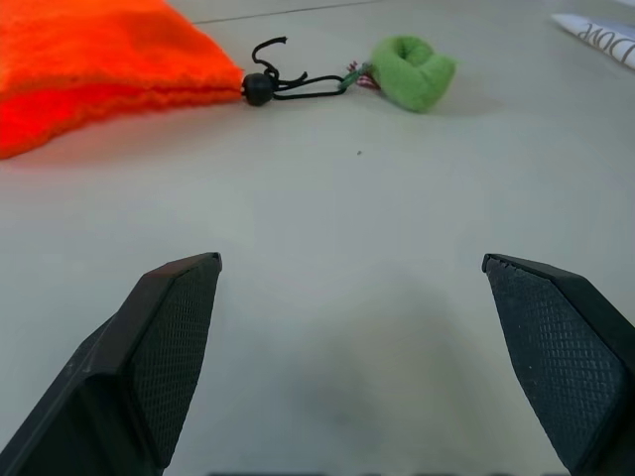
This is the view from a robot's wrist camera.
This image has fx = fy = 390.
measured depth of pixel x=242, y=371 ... 103 mm.
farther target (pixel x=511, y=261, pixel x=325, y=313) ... Pixel x=325, y=313.
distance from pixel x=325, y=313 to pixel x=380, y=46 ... 194 mm.
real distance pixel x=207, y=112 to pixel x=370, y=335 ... 147 mm.
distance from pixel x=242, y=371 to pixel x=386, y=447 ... 42 mm.
